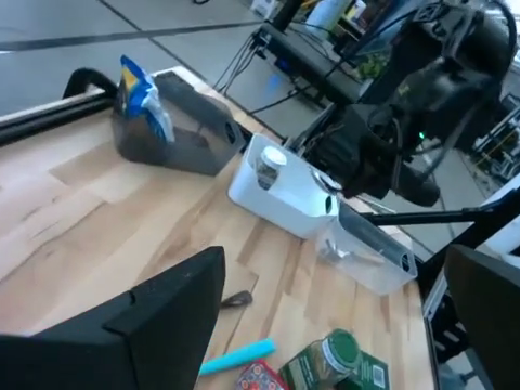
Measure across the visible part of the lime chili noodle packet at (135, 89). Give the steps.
Actual size ≈ 12.2 cm
Endpoints: (121, 56), (154, 134)
Apparent size = √((154 - 121)² + (134 - 56)²) = 85 px
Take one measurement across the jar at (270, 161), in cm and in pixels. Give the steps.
Actual size ≈ 6.4 cm
Endpoints: (259, 182), (277, 149)
Apparent size = √((277 - 259)² + (182 - 149)²) = 38 px
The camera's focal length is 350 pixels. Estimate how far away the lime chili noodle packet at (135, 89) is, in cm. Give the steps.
Depth = focal length · actual size / apparent size = 350 · 12.2 / 85 = 50.2 cm
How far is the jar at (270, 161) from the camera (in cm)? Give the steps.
Depth = focal length · actual size / apparent size = 350 · 6.4 / 38 = 58.9 cm
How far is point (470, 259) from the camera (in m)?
0.093
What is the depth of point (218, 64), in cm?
325.3
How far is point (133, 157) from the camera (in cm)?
53.2
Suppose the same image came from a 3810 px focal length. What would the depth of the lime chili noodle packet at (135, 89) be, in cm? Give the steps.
Depth = focal length · actual size / apparent size = 3810 · 12.2 / 85 = 546.8 cm
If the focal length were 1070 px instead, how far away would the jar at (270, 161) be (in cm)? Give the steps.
Depth = focal length · actual size / apparent size = 1070 · 6.4 / 38 = 180.2 cm
